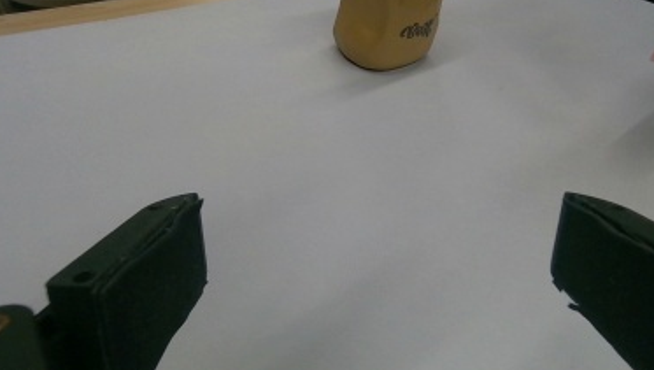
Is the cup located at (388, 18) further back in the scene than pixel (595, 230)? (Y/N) Y.
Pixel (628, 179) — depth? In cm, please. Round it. About 23 centimetres.
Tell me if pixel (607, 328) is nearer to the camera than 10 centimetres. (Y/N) Y.
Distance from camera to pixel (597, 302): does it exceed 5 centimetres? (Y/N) Y.
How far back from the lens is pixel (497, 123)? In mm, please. About 267 millimetres.
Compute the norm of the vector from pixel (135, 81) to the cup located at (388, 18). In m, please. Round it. About 0.18 metres.
